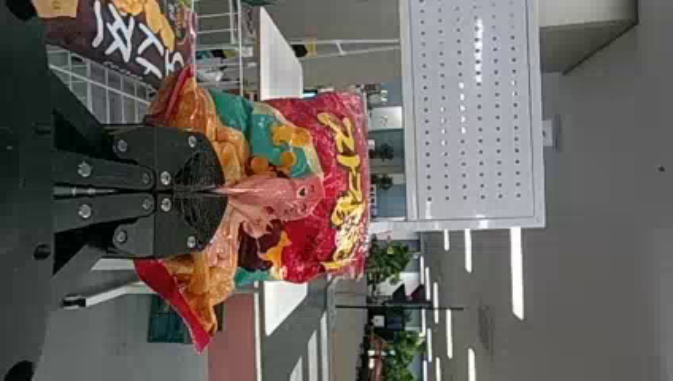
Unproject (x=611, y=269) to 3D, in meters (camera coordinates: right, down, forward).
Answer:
(1.780, 0.528, 2.249)

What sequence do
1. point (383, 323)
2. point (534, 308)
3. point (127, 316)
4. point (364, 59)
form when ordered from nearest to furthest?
point (127, 316)
point (364, 59)
point (534, 308)
point (383, 323)

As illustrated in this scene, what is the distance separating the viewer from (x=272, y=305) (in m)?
1.247

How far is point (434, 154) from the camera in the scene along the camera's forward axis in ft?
1.641

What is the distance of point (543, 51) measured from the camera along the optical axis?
2377 millimetres

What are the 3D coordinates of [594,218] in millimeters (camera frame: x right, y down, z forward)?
(1792, 208, 2421)

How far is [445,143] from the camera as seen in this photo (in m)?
0.499

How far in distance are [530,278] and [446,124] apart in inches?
141.06

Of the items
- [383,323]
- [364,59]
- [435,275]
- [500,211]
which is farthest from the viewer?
[383,323]

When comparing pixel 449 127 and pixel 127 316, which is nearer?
pixel 449 127

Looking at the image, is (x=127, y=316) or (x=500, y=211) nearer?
(x=500, y=211)

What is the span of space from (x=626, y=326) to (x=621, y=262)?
0.387 metres

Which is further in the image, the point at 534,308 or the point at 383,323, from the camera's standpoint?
the point at 383,323

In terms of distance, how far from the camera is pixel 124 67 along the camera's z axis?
14.21 inches

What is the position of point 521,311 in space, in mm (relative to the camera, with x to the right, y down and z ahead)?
(1927, 1319, 3670)

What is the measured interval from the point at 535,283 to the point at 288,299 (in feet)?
9.498

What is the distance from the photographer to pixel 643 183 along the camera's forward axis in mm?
1959

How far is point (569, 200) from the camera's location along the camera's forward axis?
2743mm

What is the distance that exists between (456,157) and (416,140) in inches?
2.45

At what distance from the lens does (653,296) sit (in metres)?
1.897

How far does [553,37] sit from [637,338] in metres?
1.899

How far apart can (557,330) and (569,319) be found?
235mm

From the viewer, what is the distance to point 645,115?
6.361 feet
